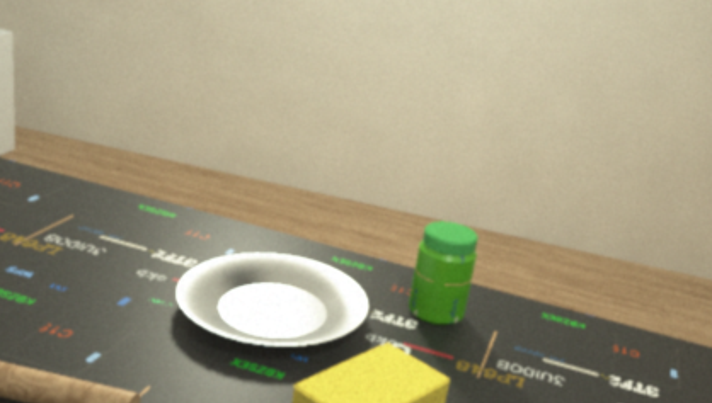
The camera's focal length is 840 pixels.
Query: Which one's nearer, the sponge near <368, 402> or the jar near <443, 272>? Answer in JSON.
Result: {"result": "sponge"}
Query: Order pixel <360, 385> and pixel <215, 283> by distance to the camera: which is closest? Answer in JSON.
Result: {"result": "pixel <360, 385>"}
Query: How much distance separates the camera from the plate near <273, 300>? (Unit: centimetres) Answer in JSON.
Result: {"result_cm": 86.5}
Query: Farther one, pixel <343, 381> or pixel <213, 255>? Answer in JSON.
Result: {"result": "pixel <213, 255>"}
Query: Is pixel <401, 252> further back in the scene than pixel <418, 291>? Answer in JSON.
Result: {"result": true}
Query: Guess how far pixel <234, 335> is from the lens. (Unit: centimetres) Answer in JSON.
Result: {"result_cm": 76.3}
